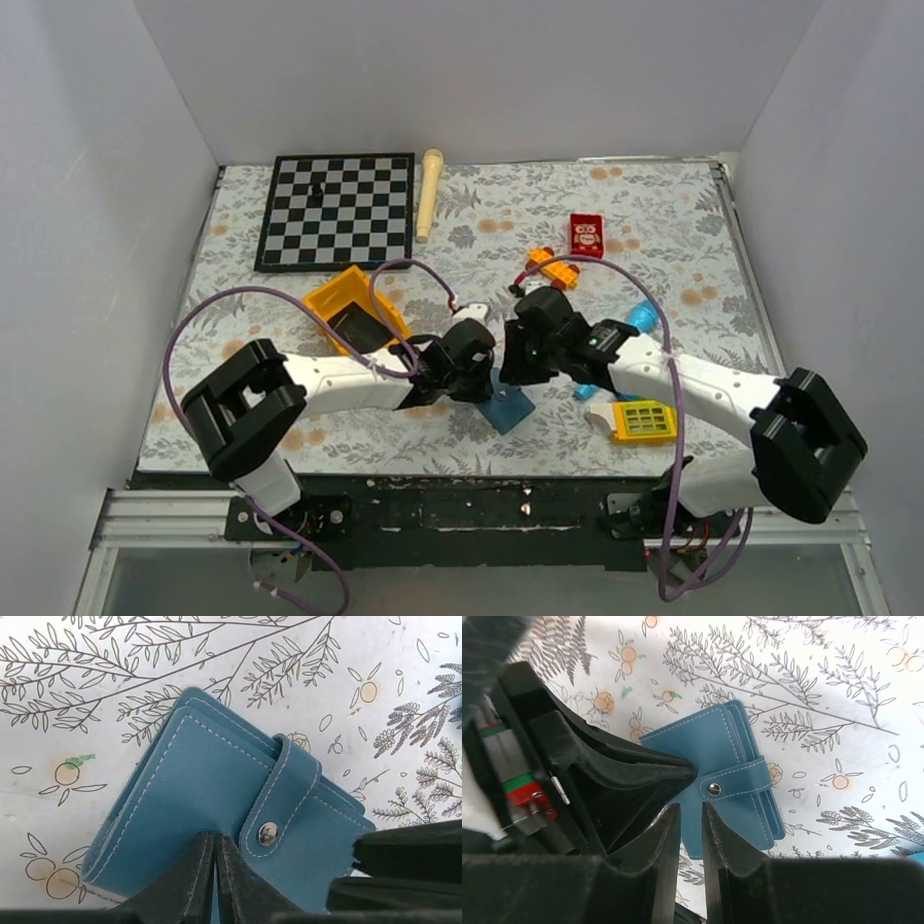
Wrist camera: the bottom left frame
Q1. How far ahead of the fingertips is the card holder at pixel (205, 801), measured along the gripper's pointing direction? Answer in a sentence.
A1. To be level with the card holder at pixel (205, 801), the gripper must still advance 0.9cm.

